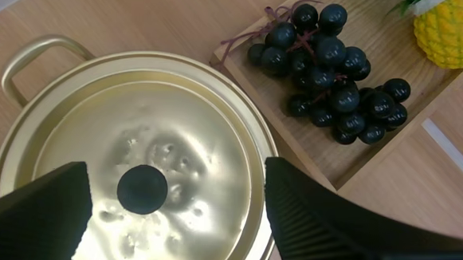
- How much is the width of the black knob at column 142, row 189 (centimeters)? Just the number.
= 2.6
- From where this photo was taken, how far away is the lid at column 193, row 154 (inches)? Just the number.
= 7.6
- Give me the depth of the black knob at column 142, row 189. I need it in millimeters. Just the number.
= 159
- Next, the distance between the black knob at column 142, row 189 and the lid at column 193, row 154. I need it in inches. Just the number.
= 1.7
